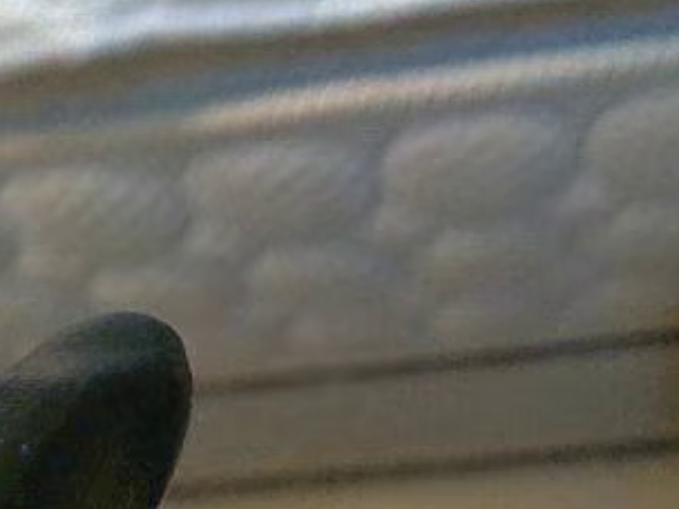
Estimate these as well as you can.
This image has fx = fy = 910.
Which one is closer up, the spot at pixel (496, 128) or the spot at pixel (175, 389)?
the spot at pixel (175, 389)
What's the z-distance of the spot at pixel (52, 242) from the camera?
33.1 centimetres
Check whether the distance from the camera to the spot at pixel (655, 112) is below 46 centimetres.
yes
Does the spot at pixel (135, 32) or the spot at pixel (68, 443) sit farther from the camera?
the spot at pixel (135, 32)
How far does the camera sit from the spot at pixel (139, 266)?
34.7 centimetres
